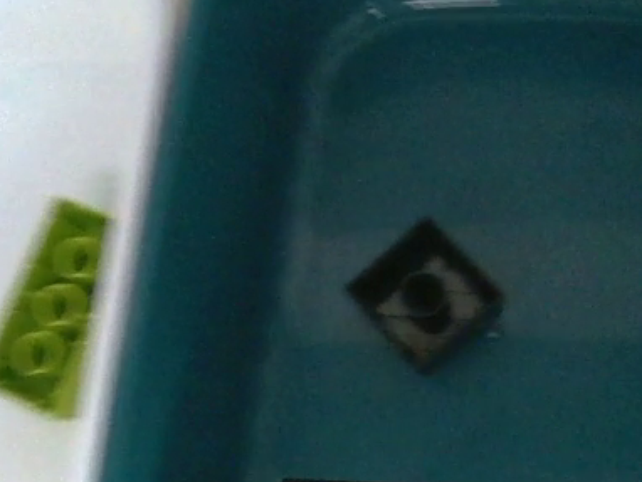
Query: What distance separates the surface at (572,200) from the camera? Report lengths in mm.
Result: Somewhere near 198 mm.
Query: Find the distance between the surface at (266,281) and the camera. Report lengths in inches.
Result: Looks like 8.1 in.
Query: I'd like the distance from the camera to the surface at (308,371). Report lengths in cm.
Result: The camera is 20.2 cm from the surface at (308,371).
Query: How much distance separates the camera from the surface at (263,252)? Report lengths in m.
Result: 0.205 m, roughly.
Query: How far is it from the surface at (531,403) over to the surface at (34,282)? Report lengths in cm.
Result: ~15.7 cm
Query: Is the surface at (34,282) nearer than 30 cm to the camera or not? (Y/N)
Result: Y
